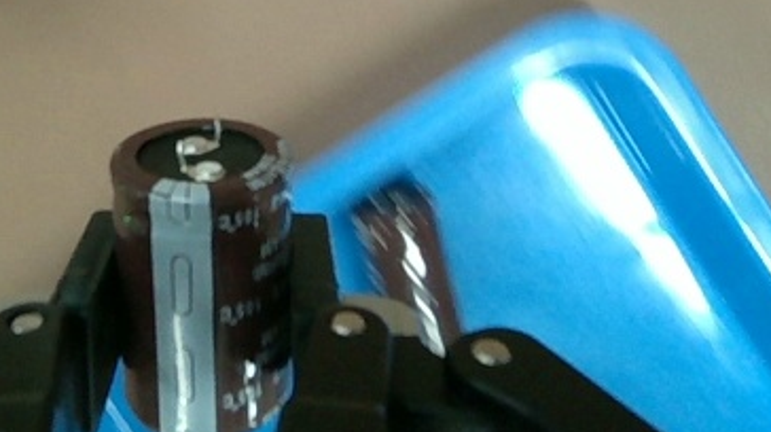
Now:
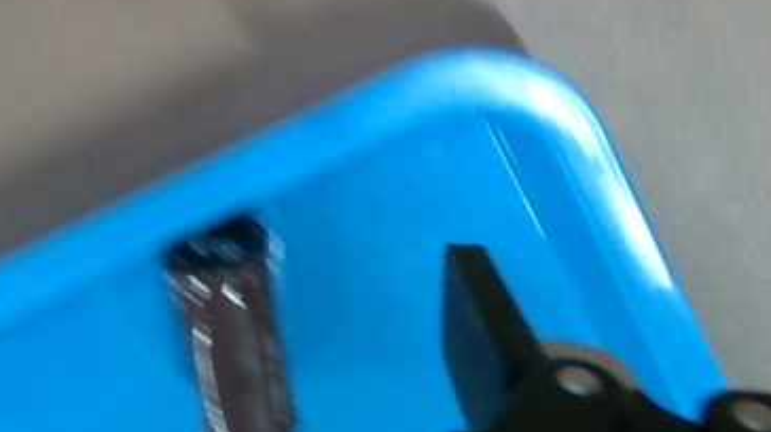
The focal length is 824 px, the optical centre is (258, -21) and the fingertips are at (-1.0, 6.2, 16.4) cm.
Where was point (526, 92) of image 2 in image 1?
[615, 43]
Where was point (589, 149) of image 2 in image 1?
[670, 81]
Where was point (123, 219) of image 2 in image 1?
[320, 177]
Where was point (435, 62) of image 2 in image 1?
[541, 30]
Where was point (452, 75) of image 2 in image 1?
[555, 39]
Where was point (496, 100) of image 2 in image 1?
[593, 56]
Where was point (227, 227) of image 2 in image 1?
[392, 185]
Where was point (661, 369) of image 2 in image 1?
[750, 248]
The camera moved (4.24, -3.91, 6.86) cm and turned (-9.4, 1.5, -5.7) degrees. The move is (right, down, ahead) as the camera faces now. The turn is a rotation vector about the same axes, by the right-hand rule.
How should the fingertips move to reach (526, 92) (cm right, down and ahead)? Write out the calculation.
In image 1: (615, 43)
Lens distortion: small
Corrected for the turn = (615, 43) rotated by (9.4, -1.5, 5.7) degrees = (587, -59)
Parallax in y = -59 - 92 = -151 px
Pixels from centre = -59 - (-21) = -38 px
Depth = (focal length · move down - pixels from centre · move ahead) / parallax = (824 · (-3.91) - (-38) · 6.86) / (-151) = (-3221.84 - (-260.68)) / (-151) = -2961.16 / (-151) = 19.6 cm
Right of the camera = (x - centre x) · depth / focal length = (526 - 258) · 19.6 / 824 = 6.4 cm
Down from the camera = (y - centre y) · depth / focal length = (92 - (-21)) · 19.6 / 824 = 2.7 cm
From the fingertips = (right, down, depth) - fingertips = (6.4, 2.7, 19.6) - (-1.0, 6.2, 16.4) = (7.4, -3.5, 3.2) cm
Would closing now pinch that exact spot? no
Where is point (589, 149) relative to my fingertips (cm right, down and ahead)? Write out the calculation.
In image 1: (670, 81)
Lens distortion: small
Corrected for the turn = (670, 81) rotated by (9.4, -1.5, 5.7) degrees = (634, -17)
Parallax in y = -17 - 149 = -166 px
Pixels from centre = -17 - (-21) = 4 px
Depth = (focal length · move down - pixels from centre · move ahead) / parallax = (824 · (-3.91) - 4 · 6.86) / (-166) = (-3221.84 - 27.44) / (-166) = -3249.28 / (-166) = 19.6 cm
Right of the camera = (x - centre x) · depth / focal length = (589 - 258) · 19.6 / 824 = 7.9 cm
Down from the camera = (y - centre y) · depth / focal length = (149 - (-21)) · 19.6 / 824 = 4.0 cm
From the fingertips = (right, down, depth) - fingertips = (7.9, 4.0, 19.6) - (-1.0, 6.2, 16.4) = (8.9, -2.2, 3.2) cm
Would closing now pinch that exact spot? no
